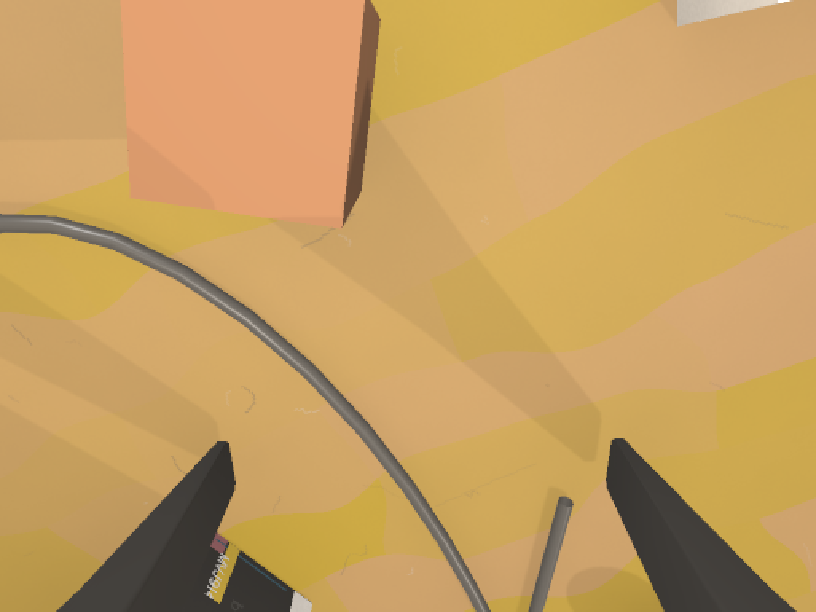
Right now, pixel <252, 544> is 2.6 inches from the gripper tips.
For the fingers to line up with the block at <249, 104>, the hand should shift 1.2 inches to the left.
Depth-wise, along the approach, pixel <58, 560> lies in front of the fingers by 0.2 inches.
Looking down the gripper's axis, the fingertips are behind pixel <580, 598> by 0.2 inches.
To grasp pixel <58, 560>, the jaws have to slide left.
The sideways and vertical offset from the gripper's axis to pixel <580, 598> is 2.2 inches to the right and 2.4 inches down.
